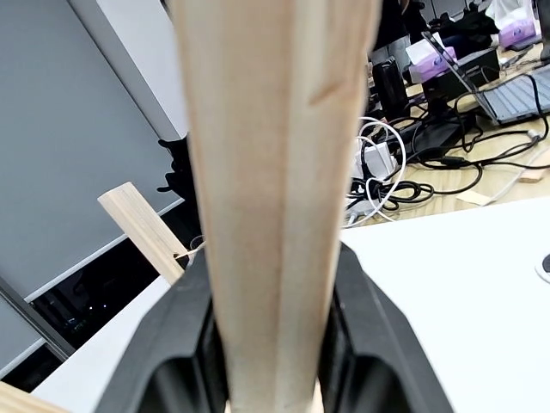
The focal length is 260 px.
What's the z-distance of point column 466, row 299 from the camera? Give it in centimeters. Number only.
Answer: 24.0
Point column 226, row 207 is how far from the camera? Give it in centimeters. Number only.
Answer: 5.0
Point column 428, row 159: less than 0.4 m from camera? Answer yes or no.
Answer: No.
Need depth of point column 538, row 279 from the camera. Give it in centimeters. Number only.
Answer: 22.4
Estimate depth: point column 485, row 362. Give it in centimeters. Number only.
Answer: 19.0
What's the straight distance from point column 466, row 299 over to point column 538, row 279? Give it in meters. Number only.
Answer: 0.060
